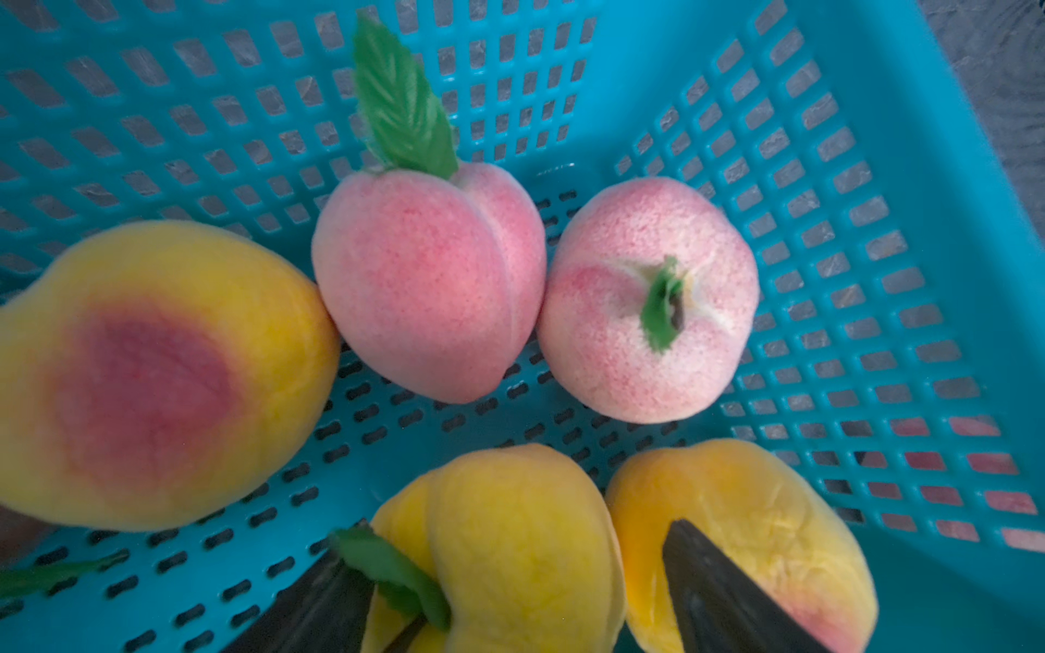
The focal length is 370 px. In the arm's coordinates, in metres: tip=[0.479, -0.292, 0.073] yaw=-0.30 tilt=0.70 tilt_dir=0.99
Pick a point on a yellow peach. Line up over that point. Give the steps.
Yellow peach: at (497, 554)
Where the gripper would land: (519, 537)
Gap right in the image ≈ -0.007 m
Gap up in the image ≈ 0.000 m
Image right, in the arm's axes = (cos(yaw), sin(yaw)) = (cos(-0.30), sin(-0.30)) = (0.955, -0.296)
Image up, in the arm's axes = (-sin(yaw), cos(yaw)) = (0.296, 0.955)
Move = gap right * image right + gap up * image up = -0.007 * (0.955, -0.296) + 0.000 * (0.296, 0.955) = (-0.007, 0.002) m
New position = tip + move = (0.479, -0.292) + (-0.007, 0.002) = (0.472, -0.290) m
Distance to move = sqrt((-0.007)^2 + 0.002^2) = 0.007 m
Lined up to begin with (within 0.02 m)? 0.007 < 0.02, so yes
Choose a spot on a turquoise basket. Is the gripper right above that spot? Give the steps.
Turquoise basket: at (848, 283)
Where the gripper would land: (519, 537)
Gap right in the image ≈ 0.103 m
Gap up in the image ≈ 0.065 m
Image right, in the arm's axes = (cos(yaw), sin(yaw)) = (cos(-0.30), sin(-0.30)) = (0.955, -0.296)
Image up, in the arm's axes = (-sin(yaw), cos(yaw)) = (0.296, 0.955)
Move = gap right * image right + gap up * image up = 0.103 * (0.955, -0.296) + 0.065 * (0.296, 0.955) = (0.118, 0.032) m
New position = tip + move = (0.479, -0.292) + (0.118, 0.032) = (0.597, -0.260) m
Distance to move = sqrt(0.118^2 + 0.032^2) = 0.122 m
Lined up (within 0.02 m)? 0.122 >= 0.02, so no
